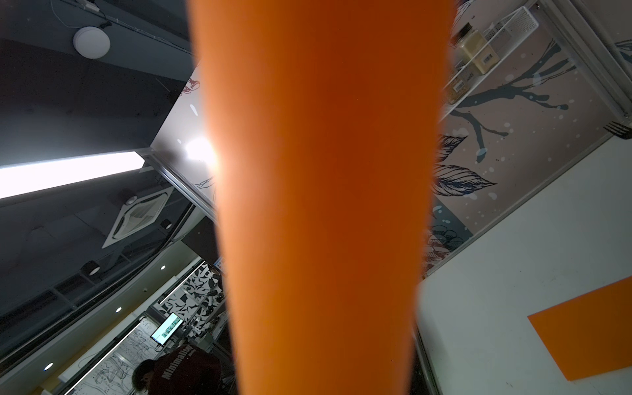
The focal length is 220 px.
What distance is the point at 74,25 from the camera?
155.2cm

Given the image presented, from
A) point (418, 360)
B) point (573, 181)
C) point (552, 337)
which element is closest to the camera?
point (418, 360)

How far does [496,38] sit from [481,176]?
13.12 inches

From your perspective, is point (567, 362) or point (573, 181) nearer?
point (567, 362)

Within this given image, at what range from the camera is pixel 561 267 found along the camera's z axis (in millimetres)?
423

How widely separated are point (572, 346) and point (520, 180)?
442 millimetres

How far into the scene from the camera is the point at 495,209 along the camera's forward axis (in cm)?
67.6

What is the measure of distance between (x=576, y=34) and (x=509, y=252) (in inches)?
19.71

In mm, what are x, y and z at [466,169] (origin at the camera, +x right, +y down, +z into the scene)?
(444, -70, 661)

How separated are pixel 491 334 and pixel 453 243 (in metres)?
0.322

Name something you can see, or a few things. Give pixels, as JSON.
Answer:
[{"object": "paper", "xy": [321, 204]}]

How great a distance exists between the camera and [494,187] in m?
0.660

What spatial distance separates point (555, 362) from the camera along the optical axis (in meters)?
0.344

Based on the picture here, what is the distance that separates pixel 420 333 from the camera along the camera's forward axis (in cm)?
56.6

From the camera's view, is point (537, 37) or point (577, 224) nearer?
point (577, 224)

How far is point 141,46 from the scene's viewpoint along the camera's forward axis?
6.708 ft

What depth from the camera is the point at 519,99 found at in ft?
1.944

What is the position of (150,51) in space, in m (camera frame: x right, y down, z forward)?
(-1.618, -1.297, 2.152)
